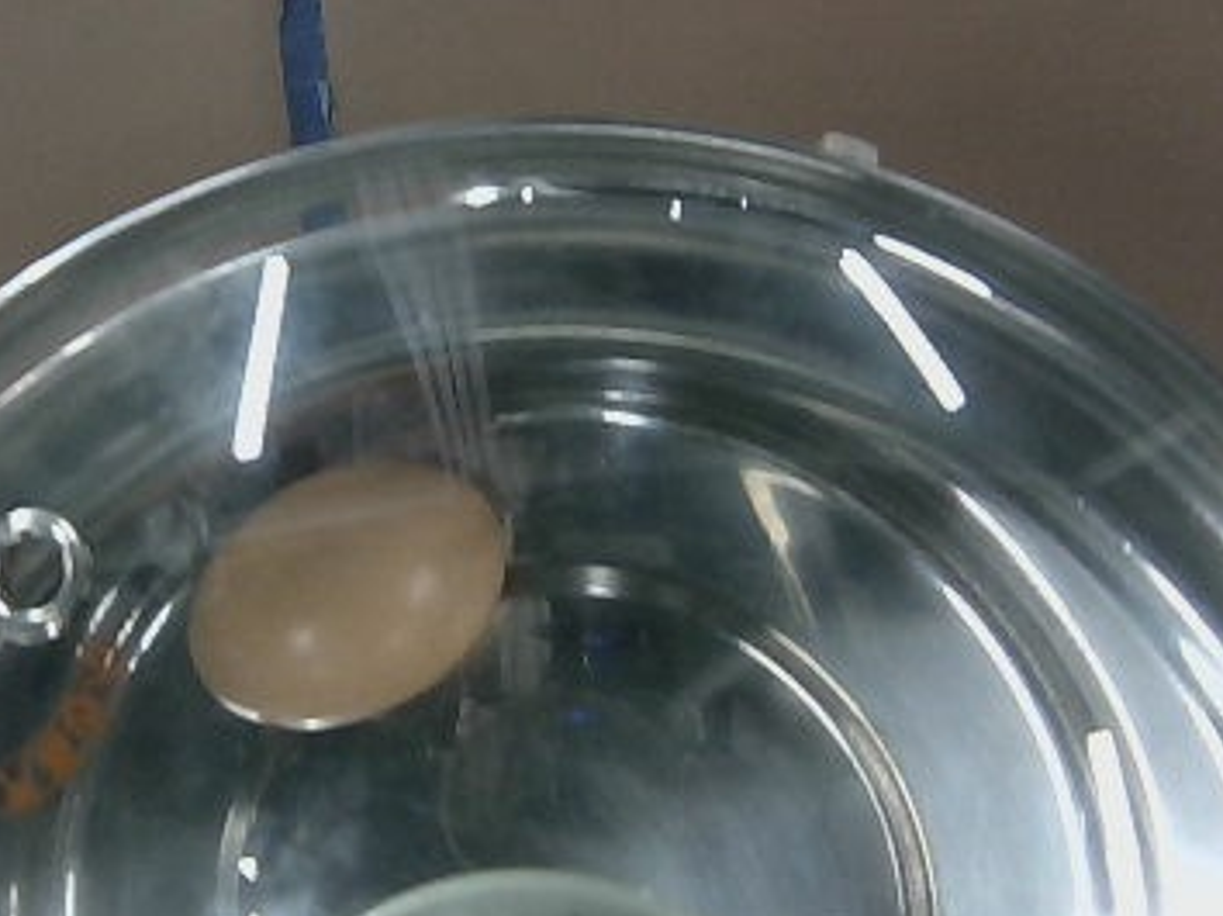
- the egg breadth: 5.8 cm
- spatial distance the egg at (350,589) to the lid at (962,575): 10.0 cm
